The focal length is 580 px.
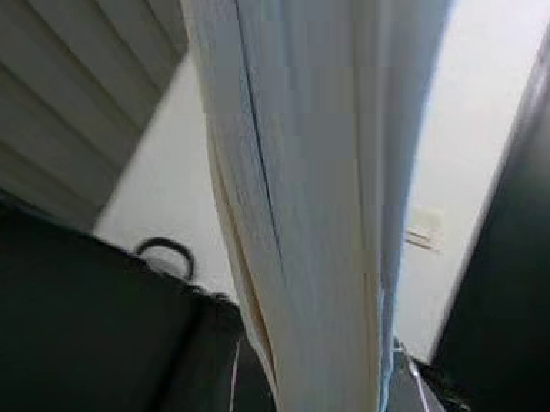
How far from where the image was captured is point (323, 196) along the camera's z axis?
0.209 ft

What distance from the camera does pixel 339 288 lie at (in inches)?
2.62

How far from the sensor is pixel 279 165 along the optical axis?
0.064m

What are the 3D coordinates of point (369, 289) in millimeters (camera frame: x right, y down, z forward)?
(11, 10, 67)

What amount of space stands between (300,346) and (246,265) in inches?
0.46

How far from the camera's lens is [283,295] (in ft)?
0.223

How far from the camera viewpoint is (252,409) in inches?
2.81

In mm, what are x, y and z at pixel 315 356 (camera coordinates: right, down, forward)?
(5, 18, 70)

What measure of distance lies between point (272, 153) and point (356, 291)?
1.8cm

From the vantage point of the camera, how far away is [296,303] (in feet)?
0.223

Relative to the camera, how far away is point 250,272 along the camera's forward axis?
6.9 centimetres

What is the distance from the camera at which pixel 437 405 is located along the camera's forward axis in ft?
0.245

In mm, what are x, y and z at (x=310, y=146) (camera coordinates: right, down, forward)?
(4, -6, 63)

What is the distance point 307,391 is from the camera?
7.1 cm
